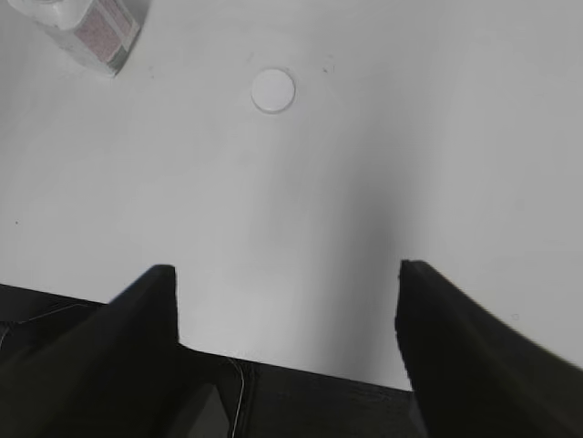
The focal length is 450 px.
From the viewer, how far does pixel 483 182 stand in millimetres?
399

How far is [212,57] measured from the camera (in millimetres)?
408

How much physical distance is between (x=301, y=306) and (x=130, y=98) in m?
0.24

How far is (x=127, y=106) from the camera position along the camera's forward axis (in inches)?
15.81

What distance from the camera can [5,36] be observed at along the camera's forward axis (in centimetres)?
40.7

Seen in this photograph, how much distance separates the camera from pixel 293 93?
404 mm

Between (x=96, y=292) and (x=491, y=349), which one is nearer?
(x=491, y=349)

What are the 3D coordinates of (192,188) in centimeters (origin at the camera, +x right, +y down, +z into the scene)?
(-8.9, -1.2, 39.4)

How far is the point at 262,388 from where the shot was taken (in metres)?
0.95

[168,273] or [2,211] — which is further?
[2,211]

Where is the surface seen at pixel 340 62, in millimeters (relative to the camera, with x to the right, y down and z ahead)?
(42, -128, 410)

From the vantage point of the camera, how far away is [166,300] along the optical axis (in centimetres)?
10.9

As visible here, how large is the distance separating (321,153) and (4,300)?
29.36 inches

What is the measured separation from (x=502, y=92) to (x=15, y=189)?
0.44 meters

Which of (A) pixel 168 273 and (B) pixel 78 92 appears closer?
(A) pixel 168 273

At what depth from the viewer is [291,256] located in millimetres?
389

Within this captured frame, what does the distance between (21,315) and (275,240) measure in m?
0.68

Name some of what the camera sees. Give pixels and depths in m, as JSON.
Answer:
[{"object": "cap", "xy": [272, 91], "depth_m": 0.403}, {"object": "bottle", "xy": [91, 32], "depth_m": 0.334}]
